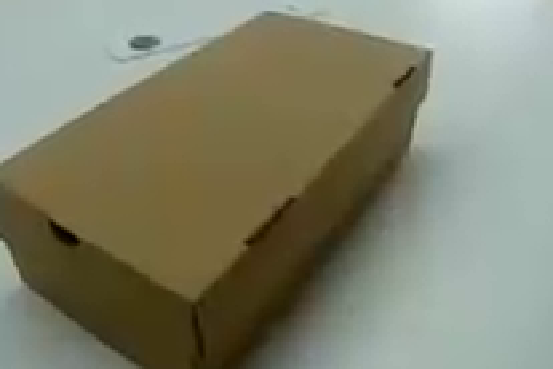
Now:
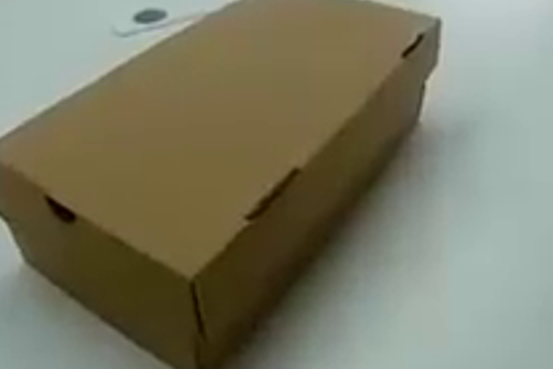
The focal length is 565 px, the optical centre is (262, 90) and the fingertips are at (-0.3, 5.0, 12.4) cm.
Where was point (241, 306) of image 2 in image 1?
[239, 326]
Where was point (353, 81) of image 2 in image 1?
[346, 111]
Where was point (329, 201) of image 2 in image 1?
[324, 226]
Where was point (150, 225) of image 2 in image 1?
[152, 250]
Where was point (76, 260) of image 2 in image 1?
[75, 282]
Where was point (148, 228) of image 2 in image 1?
[149, 252]
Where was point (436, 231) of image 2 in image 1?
[427, 255]
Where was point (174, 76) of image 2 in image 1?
[171, 104]
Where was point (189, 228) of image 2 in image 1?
[190, 252]
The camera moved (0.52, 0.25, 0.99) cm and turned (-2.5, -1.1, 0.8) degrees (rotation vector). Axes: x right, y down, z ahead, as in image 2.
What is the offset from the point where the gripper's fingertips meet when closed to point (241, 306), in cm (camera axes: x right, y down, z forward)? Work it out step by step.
In image 1: (239, 326)
Lens distortion: large, but it mostly cancels out here
Without the rotation = (239, 326) rotated by (2.5, 1.1, -0.8) degrees = (253, 298)
Disparity in x = 253 - 241 = 12 px
Pixels from centre = 253 - 262 = -9 px
Depth = (focal length × move right - pixels from centre × move ahead) / disparity = (565 × 0.52 - (-9) × 0.99) / 12 = (293.8 - (-8.91)) / 12 = 302.71 / 12 = 25.2 cm
Right of the camera ≈ -1.0 cm
Down from the camera ≈ 10.1 cm
From the fingertips = (right, down, depth) - fingertips = (-1.0, 10.1, 25.2) - (-0.3, 5.0, 12.4) = (-0.7, 5.1, 12.8) cm
Between the fingers? no
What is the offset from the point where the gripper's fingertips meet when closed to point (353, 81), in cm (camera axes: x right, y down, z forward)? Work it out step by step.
In image 1: (346, 111)
Lens distortion: small
Without the rotation = (346, 111) rotated by (2.5, 1.1, -0.8) degrees = (357, 85)
Disparity in x = 357 - 353 = 4 px, too small to triangulate
Depth by eye ≈ 33.4 cm
Right of the camera = (x - centre x) × depth / focal length = (353 - 262) × 33.4 / 565 = 5.4 cm
Down from the camera = (y - centre y) × depth / focal length = (81 - 90) × 33.4 / 565 = -0.5 cm
From the fingertips = (right, down, depth) - fingertips = (5.4, -0.5, 33.4) - (-0.3, 5.0, 12.4) = (5.7, -5.5, 21.0) cm
Between the fingers? no
